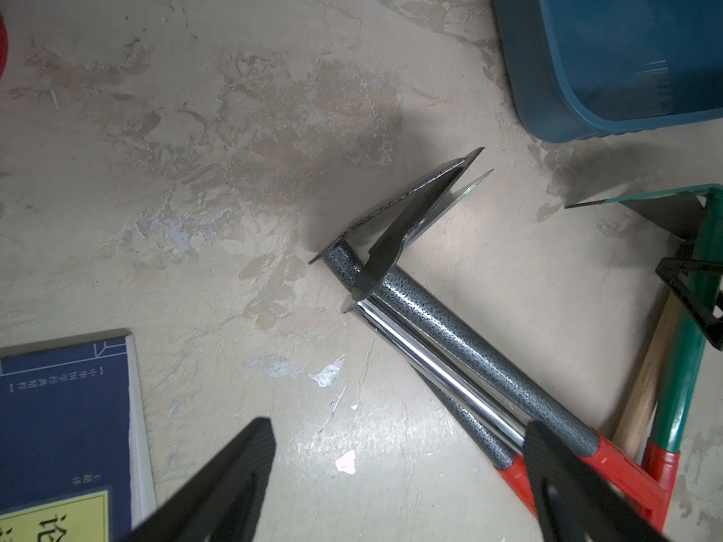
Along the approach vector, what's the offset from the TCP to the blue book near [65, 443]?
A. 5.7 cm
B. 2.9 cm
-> A
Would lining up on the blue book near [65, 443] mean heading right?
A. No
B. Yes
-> A
